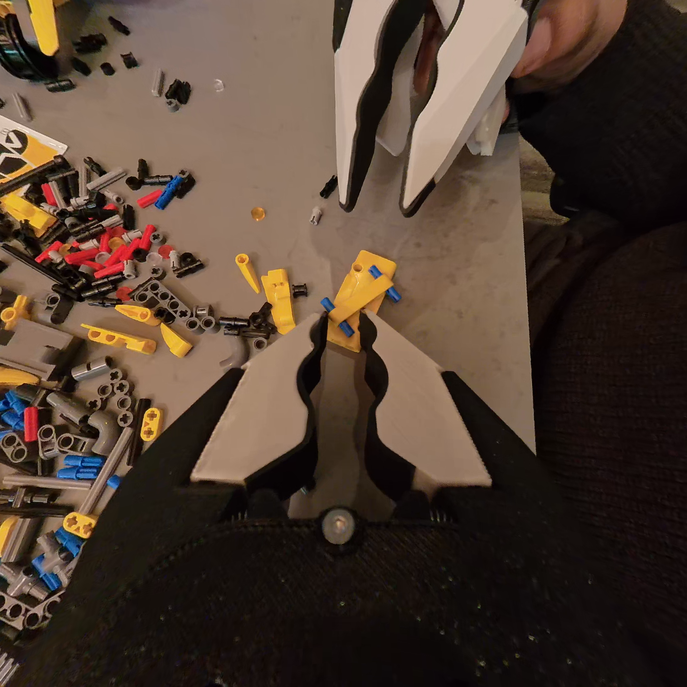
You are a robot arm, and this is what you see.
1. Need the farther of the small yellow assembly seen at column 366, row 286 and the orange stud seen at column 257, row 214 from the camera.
The orange stud
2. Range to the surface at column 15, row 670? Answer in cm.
About 10.9 centimeters
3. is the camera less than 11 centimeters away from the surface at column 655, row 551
No
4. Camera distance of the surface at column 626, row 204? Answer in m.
About 0.250 meters
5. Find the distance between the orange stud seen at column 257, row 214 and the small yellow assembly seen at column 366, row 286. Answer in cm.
About 8.5 centimeters
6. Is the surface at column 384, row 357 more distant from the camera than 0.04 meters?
Yes
